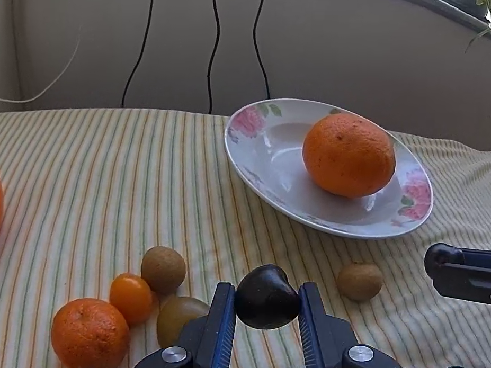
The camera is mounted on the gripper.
1. A robot ignoring depth compares the image sizes of the small orange fruit at pixel (x=130, y=295) and the large orange at pixel (x=348, y=156). Would it underestimate or overestimate the true size of the small orange fruit at pixel (x=130, y=295) relative to the large orange at pixel (x=348, y=156)?
Overestimate
2. Starting at the brown kiwi-like fruit at pixel (x=162, y=266) in the picture, which horizontal direction leads toward the large orange at pixel (x=348, y=156), right or left?
Right
3. With equal real widths, which would appear narrower in the image: the small orange fruit at pixel (x=130, y=295) or the large orange at pixel (x=348, y=156)?
The large orange
4. In a mirror-image copy of this picture, where would the brown kiwi-like fruit at pixel (x=162, y=266) be relative to the large orange at pixel (x=348, y=156): left or right?
Right
5. If y increases upward from the bottom of the image, is the y of the small orange fruit at pixel (x=130, y=295) minus the y of the large orange at pixel (x=348, y=156) negative or positive?
Negative
